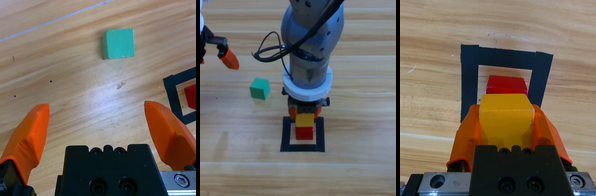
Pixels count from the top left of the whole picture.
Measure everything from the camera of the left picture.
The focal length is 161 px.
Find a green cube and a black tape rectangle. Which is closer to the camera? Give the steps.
Green cube: at (119, 43), depth: about 23.3 cm
Black tape rectangle: at (171, 92), depth: about 29.6 cm
Comparison: 23.3 < 29.6
Closer to the camera: green cube
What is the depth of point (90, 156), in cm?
7.7
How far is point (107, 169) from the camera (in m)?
0.07
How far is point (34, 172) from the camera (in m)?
0.30
